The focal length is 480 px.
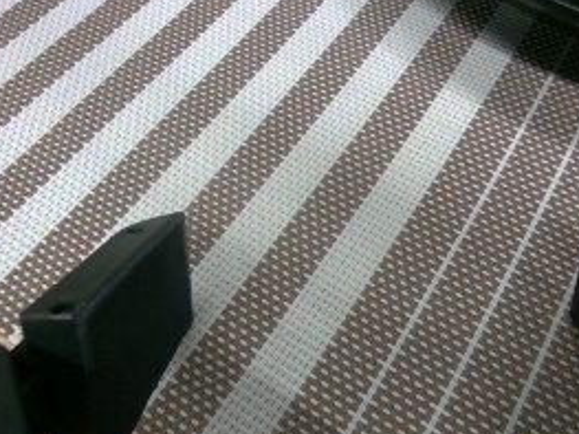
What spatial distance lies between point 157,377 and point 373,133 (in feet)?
0.247

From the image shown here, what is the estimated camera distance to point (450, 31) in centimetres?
13.4

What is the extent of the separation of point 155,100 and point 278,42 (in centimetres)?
3.8

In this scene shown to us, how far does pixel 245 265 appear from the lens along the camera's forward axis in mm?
107

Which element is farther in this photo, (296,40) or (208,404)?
(296,40)

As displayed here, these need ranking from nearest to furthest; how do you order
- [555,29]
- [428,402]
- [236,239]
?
1. [428,402]
2. [236,239]
3. [555,29]

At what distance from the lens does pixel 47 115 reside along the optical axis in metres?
0.132

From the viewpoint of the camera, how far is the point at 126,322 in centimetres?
7.0

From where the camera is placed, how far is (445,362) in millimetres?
93

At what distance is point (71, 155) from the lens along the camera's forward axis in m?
0.125

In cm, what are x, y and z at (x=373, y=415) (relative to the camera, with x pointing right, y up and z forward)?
(1.6, -3.8, 9.0)

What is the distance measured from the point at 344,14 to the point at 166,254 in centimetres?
9.6

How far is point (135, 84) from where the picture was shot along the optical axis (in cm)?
13.4

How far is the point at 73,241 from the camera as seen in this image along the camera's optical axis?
114 mm

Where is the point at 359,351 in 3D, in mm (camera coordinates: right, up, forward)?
(14, -27, 96)

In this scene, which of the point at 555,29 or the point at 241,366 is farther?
the point at 555,29

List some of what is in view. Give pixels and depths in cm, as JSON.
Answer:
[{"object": "placemat", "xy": [342, 243], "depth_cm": 10.7}]

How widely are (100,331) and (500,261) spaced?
0.080 metres
